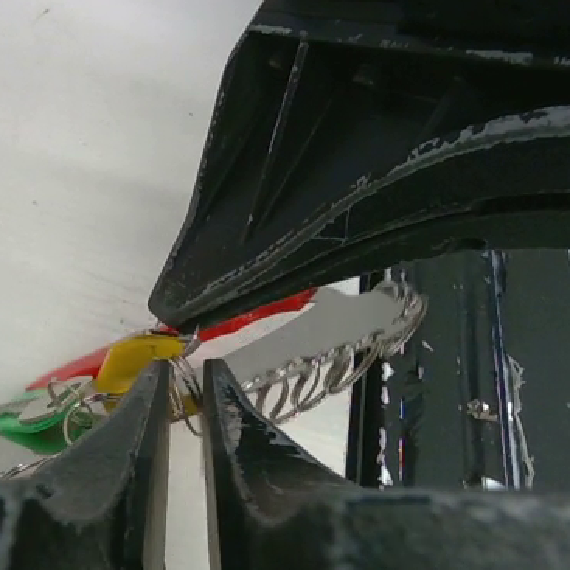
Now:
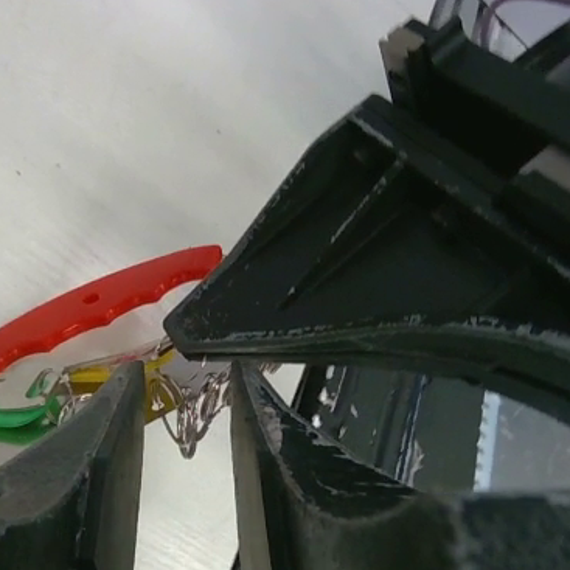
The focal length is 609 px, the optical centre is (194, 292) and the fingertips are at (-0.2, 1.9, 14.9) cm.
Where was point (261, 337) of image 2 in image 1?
[234, 276]
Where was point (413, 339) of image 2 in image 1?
[374, 208]
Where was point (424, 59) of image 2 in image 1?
out of view
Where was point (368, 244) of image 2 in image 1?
[308, 145]
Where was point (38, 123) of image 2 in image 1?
[3, 170]
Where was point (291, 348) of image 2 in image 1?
[266, 276]
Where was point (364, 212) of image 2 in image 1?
[288, 107]
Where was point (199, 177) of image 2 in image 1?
[181, 164]
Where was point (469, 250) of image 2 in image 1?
[414, 103]
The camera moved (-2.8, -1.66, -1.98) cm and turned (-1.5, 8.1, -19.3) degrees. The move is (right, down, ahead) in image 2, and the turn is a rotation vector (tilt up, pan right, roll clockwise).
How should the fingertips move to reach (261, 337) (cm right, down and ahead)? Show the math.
In image 1: (234, 276)
Lens distortion: small
Without the rotation = (234, 276) rotated by (1.5, -8.1, 19.3) degrees = (155, 260)
Parallax in x = 155 − 261 = -106 px
Pixels from centre = 155 − 194 = -39 px
Depth = (focal length × move right − pixels from centre × move ahead) / parallax = (609 × (-2.8) − (-39) × (-1.98)) / (-106) = (-1705.2 − 77.22) / (-106) = -1782.42 / (-106) = 16.8 cm
Right of the camera = (x − centre x) × depth / focal length = (261 − 194) × 16.8 / 609 = 1.8 cm
Down from the camera = (y − centre y) × depth / focal length = (337 − 292) × 16.8 / 609 = 1.2 cm
From the fingertips = (right, down, depth) − fingertips = (1.8, 1.2, 16.8) − (-0.2, 1.9, 14.9) = (2.0, -0.7, 1.9) cm
If I closed now, would that point be between the fingertips? no
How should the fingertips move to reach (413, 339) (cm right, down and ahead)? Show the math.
In image 1: (374, 208)
Lens distortion: small
Without the rotation = (374, 208) rotated by (1.5, -8.1, 19.3) degrees = (305, 243)
Parallax in x = 305 − 413 = -108 px
Pixels from centre = 305 − 194 = 111 px
Depth = (focal length × move right − pixels from centre × move ahead) / parallax = (609 × (-2.8) − 111 × (-1.98)) / (-108) = (-1705.2 − (-219.78)) / (-108) = -1485.42 / (-108) = 13.8 cm
Right of the camera = (x − centre x) × depth / focal length = (413 − 194) × 13.8 / 609 = 5.0 cm
Down from the camera = (y − centre y) × depth / focal length = (339 − 292) × 13.8 / 609 = 1.1 cm
From the fingertips = (right, down, depth) − fingertips = (5.0, 1.1, 13.8) − (-0.2, 1.9, 14.9) = (5.2, -0.8, -1.1) cm
If I closed now, would that point be between the fingertips? no
